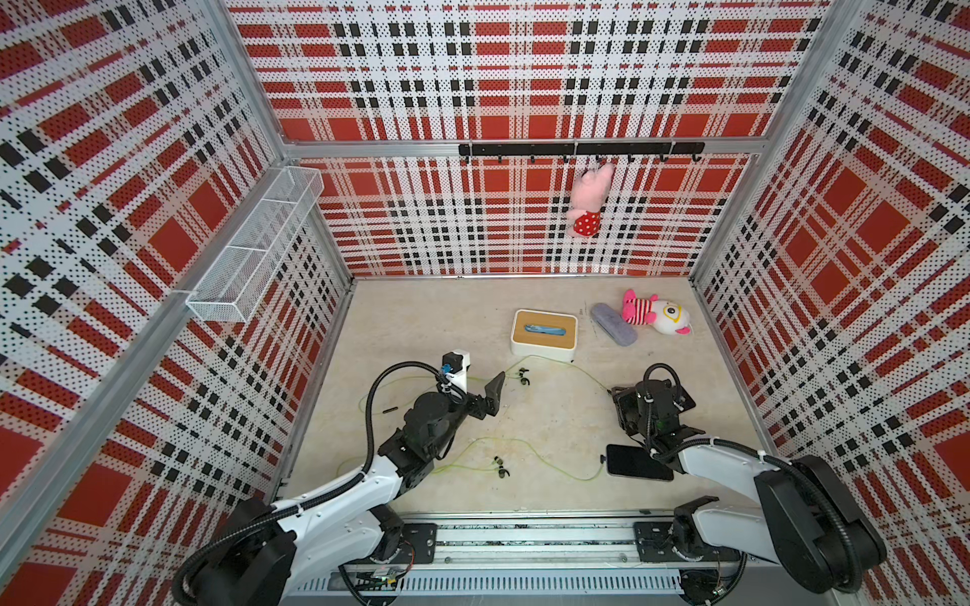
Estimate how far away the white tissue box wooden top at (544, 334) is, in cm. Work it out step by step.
True size ~ 18.6 cm
Endpoints: (510, 329), (577, 339)
Apparent size = sqrt((577 - 510)**2 + (339 - 329)**2) = 68 px
Focal length ~ 370 px
Depth = focal length * true size / apparent size = 370 * 18.6 / 68 = 101.2 cm
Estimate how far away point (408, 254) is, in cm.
121.7
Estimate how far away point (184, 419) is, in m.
0.65
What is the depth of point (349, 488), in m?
0.52
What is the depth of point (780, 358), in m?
0.91
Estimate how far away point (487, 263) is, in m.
1.27
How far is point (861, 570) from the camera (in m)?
0.41
